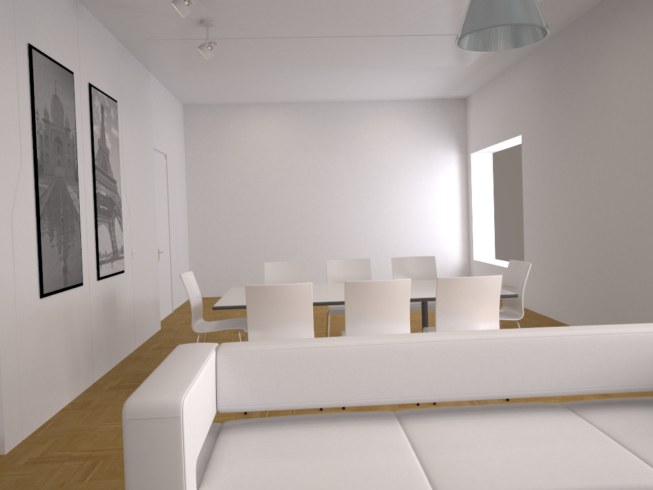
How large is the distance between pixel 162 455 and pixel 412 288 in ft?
11.9

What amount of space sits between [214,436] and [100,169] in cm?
365

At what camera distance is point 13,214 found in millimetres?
3644

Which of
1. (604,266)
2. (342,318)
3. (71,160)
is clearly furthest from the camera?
(342,318)

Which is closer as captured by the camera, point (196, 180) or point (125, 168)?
point (125, 168)

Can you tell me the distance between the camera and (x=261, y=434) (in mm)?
2255

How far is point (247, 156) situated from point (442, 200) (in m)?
3.70

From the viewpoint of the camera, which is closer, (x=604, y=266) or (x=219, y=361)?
(x=219, y=361)

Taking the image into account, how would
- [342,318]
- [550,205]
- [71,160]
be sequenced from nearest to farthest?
[71,160] < [550,205] < [342,318]

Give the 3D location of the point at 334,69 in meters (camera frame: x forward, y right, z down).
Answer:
(8.14, 0.11, -2.35)

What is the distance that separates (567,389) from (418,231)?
323 inches

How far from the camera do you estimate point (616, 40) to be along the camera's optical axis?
219 inches

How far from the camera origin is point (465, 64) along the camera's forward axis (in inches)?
291

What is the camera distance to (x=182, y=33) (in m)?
5.82

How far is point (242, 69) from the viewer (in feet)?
23.9

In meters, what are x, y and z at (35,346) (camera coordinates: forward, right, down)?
(3.88, -2.00, 0.78)

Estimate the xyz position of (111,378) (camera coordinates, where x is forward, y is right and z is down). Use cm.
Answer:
(507, -193, 131)

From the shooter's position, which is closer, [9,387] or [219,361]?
[219,361]

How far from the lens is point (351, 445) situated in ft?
6.93

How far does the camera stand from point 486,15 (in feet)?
8.86

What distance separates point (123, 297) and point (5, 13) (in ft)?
9.99

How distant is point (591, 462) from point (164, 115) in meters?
8.04

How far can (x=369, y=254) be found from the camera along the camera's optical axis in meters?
10.5
